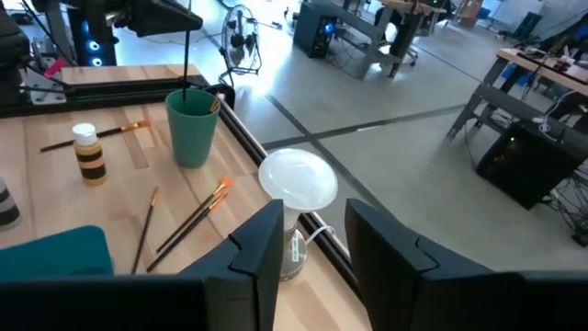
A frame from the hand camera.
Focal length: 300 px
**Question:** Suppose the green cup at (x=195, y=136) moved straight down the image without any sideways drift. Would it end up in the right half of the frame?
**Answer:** no

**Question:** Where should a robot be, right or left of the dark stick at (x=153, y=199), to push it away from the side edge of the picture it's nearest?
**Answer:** left

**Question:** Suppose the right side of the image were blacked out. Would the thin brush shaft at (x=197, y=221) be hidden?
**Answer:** no

